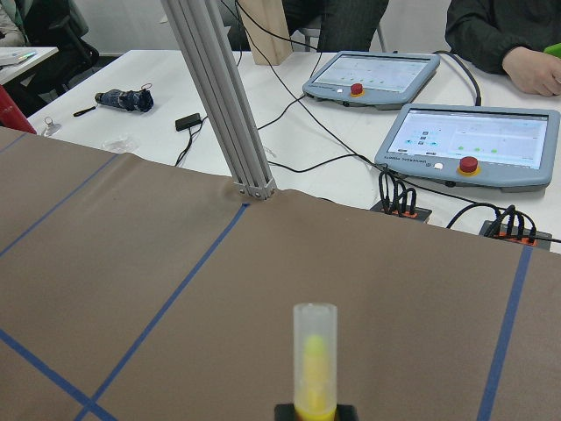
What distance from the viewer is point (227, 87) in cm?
53.2

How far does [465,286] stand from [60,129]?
1.315 metres

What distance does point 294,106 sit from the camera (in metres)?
1.070

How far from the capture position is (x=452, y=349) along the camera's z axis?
0.431 m

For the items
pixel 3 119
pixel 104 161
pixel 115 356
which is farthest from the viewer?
pixel 3 119

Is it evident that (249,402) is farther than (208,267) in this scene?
No

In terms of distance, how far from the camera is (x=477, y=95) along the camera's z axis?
0.893m

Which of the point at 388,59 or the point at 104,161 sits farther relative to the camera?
the point at 388,59

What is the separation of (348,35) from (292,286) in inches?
40.61

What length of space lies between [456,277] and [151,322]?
0.400 m

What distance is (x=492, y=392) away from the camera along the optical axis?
0.393 m

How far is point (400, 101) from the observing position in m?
0.918

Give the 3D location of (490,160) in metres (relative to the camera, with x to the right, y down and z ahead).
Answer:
(0.371, -0.085, 0.714)

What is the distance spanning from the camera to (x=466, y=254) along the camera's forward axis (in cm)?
50.7

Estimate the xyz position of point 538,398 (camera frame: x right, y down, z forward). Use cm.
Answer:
(24.4, 17.9, 38.0)

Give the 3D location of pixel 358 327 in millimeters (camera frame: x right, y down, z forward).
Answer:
(92, 139, 475)

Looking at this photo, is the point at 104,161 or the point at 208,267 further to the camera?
the point at 104,161

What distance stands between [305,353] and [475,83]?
948 millimetres

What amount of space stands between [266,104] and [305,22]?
56.7cm

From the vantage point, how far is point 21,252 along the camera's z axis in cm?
73.1

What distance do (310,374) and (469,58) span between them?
106.4cm

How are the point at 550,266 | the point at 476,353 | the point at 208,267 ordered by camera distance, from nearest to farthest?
the point at 476,353, the point at 550,266, the point at 208,267

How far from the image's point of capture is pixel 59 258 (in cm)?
69.3
